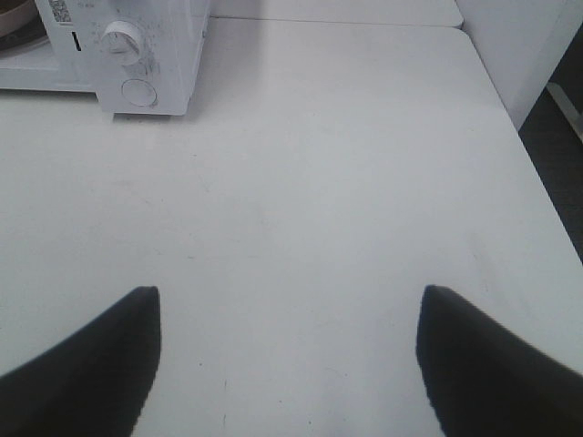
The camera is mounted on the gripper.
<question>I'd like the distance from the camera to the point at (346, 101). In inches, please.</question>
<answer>23 inches</answer>
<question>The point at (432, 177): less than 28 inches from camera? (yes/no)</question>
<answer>Yes</answer>
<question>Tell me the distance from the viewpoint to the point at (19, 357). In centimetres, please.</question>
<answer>35 centimetres</answer>
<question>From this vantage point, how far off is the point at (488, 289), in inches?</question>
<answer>16 inches</answer>
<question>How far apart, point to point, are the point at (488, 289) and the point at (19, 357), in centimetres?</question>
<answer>39 centimetres</answer>
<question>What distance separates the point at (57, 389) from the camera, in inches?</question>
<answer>3 inches</answer>
